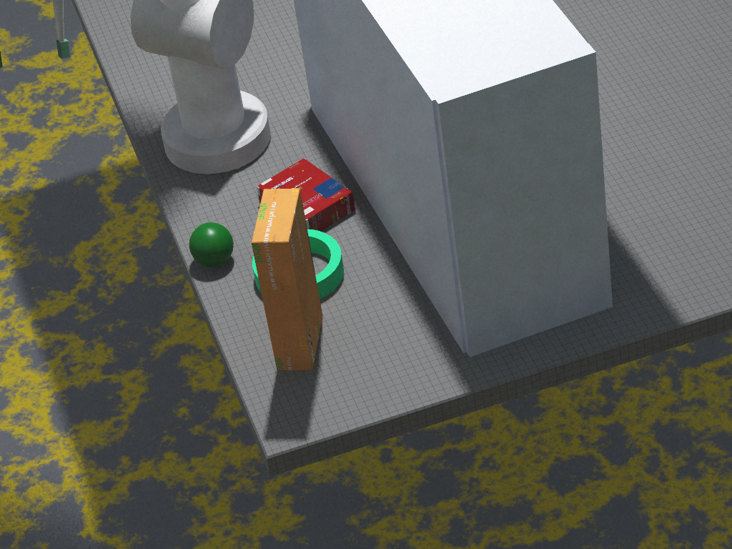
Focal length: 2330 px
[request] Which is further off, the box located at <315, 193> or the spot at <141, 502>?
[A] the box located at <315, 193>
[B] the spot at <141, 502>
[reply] B
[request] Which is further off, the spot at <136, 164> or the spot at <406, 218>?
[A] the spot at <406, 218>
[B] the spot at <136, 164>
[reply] B
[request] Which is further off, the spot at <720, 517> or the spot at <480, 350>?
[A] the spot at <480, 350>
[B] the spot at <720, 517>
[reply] B
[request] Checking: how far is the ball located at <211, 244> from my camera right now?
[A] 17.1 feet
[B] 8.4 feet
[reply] B
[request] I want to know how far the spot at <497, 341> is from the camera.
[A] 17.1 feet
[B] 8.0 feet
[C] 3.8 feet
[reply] B
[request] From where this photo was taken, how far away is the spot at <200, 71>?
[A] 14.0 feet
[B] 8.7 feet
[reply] B
